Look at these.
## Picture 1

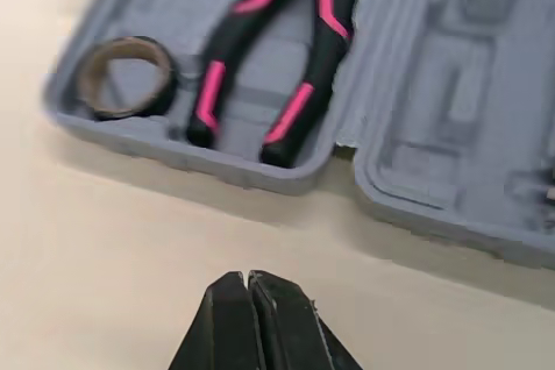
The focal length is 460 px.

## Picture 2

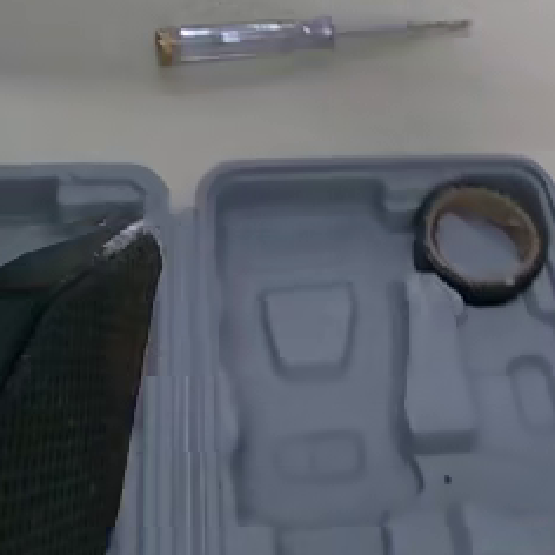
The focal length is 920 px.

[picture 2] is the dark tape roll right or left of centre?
Right
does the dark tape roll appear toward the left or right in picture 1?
Left
